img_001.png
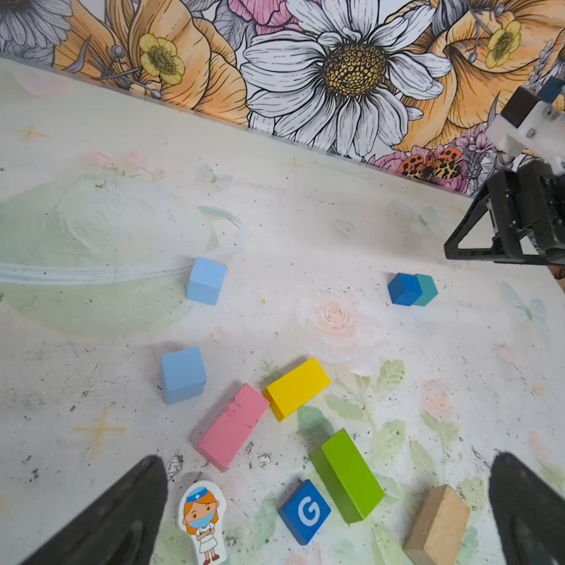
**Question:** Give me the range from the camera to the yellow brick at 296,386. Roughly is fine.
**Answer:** approximately 32 cm

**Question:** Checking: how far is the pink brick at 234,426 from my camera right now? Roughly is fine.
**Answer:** approximately 27 cm

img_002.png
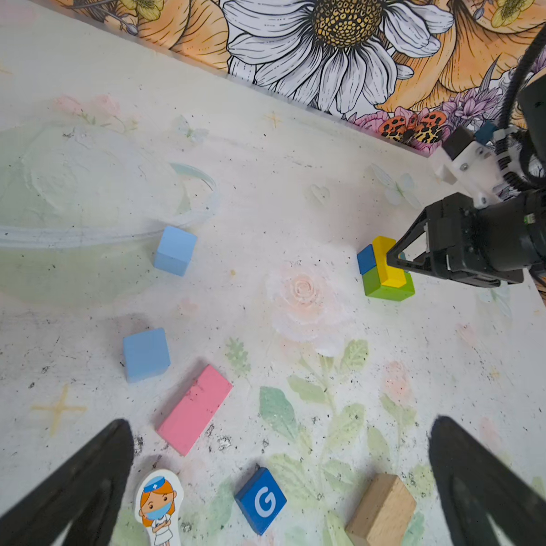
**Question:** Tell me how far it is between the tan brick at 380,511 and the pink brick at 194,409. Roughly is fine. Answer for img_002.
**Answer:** approximately 18 cm

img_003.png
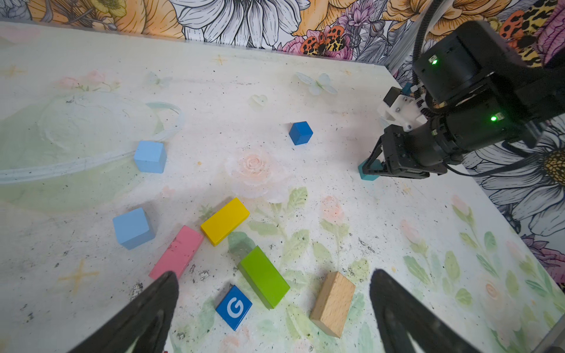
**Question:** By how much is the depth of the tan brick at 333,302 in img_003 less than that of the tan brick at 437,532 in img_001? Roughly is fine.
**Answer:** 4 cm

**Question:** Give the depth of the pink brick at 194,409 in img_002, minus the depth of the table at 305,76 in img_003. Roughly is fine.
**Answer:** -28 cm

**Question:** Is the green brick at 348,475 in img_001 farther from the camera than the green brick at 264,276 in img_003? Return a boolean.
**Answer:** true

